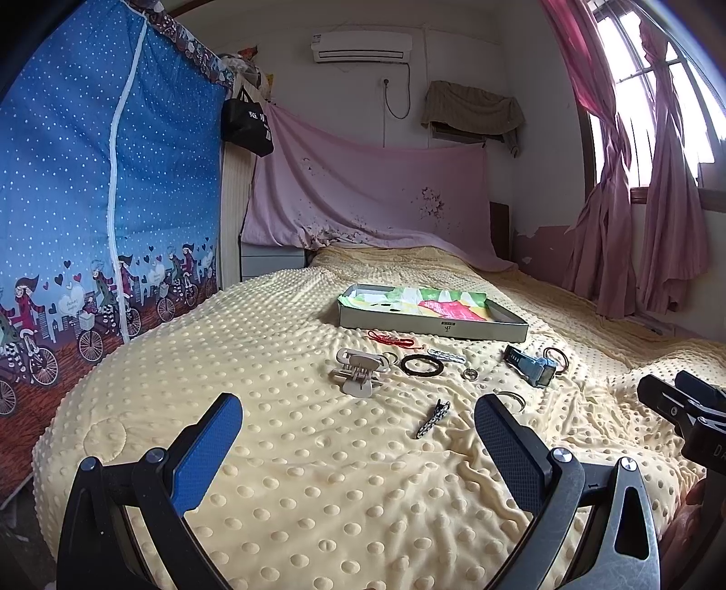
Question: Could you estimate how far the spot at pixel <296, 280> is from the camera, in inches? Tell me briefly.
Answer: The spot at pixel <296, 280> appears at a camera distance of 30.8 in.

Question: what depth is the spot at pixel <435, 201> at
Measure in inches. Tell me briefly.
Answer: The range from the camera to the spot at pixel <435, 201> is 72.3 in.

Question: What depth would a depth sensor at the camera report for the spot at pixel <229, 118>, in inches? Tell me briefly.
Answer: In this image, the depth of the spot at pixel <229, 118> is roughly 41.6 in.

